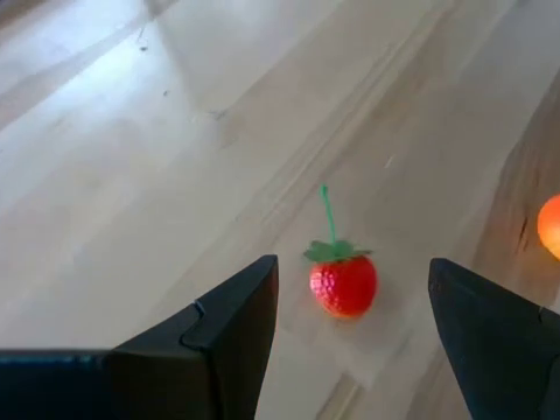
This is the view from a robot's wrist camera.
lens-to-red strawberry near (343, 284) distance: 0.143 m
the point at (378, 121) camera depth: 0.193 m
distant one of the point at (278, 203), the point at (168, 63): the point at (168, 63)
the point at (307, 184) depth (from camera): 0.179 m
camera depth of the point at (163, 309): 0.159 m
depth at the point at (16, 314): 0.165 m
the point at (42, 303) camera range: 0.166 m
